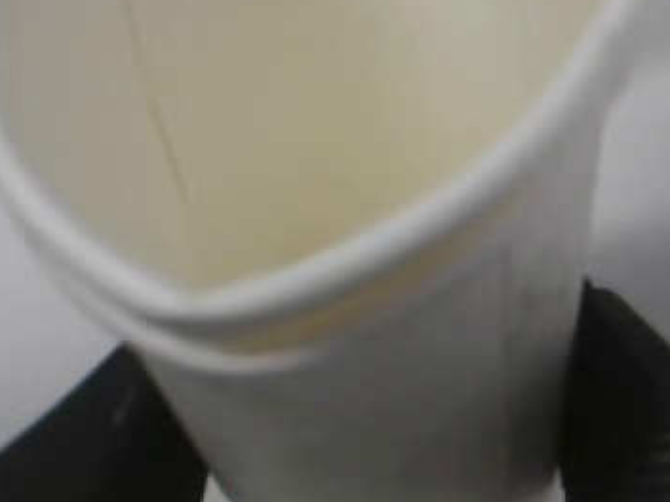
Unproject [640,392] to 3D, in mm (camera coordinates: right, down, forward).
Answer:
(30, 14, 91)

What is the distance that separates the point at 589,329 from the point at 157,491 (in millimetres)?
49

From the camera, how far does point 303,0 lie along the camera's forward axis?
0.123 meters

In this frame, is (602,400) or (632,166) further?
(632,166)

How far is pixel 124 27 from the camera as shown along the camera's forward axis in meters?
0.108

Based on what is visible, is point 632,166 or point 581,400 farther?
point 632,166

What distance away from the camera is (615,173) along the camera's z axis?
0.227 m

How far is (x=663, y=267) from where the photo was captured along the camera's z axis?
0.209 meters

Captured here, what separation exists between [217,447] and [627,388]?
44 mm

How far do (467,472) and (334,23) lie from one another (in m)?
0.061

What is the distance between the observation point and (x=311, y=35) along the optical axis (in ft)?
0.417

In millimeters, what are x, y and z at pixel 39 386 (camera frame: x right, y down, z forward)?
(-63, 29, 211)

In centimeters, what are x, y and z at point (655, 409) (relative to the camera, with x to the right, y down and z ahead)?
(3.0, 1.5, 8.8)

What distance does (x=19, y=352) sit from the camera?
0.217 metres

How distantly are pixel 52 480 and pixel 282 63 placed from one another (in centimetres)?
6.7

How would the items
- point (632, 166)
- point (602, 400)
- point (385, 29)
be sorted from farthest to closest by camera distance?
point (632, 166) > point (385, 29) > point (602, 400)

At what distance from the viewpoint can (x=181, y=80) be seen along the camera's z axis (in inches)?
4.70

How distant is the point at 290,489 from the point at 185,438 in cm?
1.3

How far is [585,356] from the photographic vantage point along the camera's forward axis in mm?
105

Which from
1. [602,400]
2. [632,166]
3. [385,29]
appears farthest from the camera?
[632,166]

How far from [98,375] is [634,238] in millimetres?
150

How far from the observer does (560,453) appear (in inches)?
4.68
